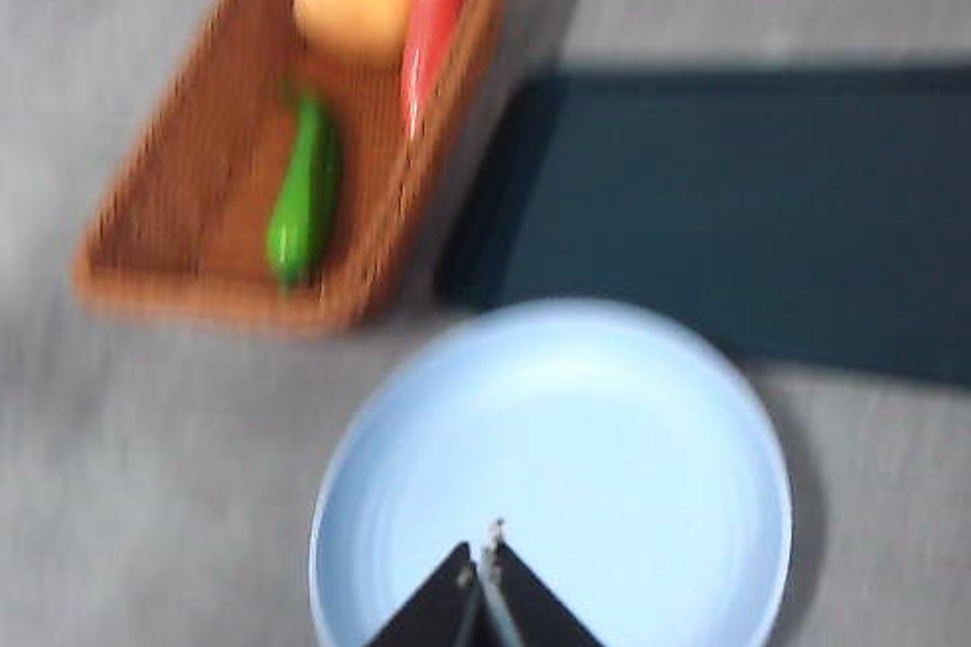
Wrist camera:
Side of the plate at (549,496) with respect to the end effector: left or right?
right

Forward distance along the tool axis, fingertips to the dark flat tray at (782,221)?
~291 mm

Compared with the jaws, is the dark flat tray at (782,221) on the left or the right?
right

how far ahead of the gripper tips is the plate at (549,496) along its axis
~237 mm

